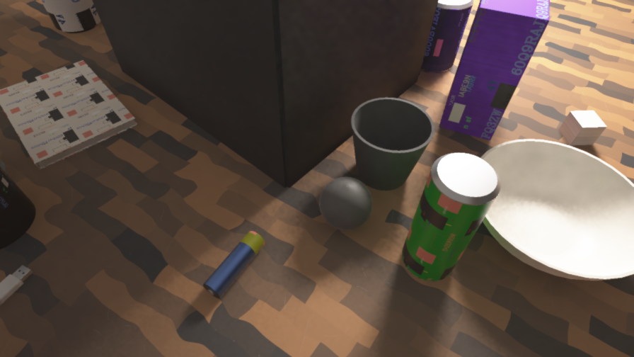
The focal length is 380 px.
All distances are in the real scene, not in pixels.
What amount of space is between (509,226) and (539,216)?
0.136 ft

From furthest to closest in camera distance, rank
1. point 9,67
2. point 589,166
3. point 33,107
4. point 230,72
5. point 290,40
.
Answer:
point 9,67, point 33,107, point 589,166, point 230,72, point 290,40

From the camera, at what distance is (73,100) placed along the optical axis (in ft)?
1.772

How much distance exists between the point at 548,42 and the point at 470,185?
0.554m

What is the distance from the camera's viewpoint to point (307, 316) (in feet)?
1.175

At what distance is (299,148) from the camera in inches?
16.84

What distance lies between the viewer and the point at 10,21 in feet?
2.306

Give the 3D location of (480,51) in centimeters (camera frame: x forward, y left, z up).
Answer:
(43.8, -18.6, 14.5)

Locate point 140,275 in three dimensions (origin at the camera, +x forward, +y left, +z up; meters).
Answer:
(0.382, 0.176, -0.096)

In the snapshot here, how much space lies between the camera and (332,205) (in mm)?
385

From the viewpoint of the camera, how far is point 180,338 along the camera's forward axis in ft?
1.125

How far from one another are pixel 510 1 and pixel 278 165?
309mm

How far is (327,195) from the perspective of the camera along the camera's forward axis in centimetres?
39.0

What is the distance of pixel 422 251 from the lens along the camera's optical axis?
0.349 m

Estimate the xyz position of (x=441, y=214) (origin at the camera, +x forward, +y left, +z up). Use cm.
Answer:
(30.4, -9.8, -2.9)

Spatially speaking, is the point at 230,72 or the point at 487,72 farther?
the point at 487,72

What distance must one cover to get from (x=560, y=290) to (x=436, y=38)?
0.377m

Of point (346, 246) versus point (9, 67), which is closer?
point (346, 246)

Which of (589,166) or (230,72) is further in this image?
(589,166)

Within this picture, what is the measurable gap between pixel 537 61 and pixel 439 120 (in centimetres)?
25.1

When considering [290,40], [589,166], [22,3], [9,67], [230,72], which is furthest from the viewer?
[22,3]

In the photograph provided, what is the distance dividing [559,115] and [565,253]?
0.245m

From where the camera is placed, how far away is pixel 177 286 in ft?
1.230
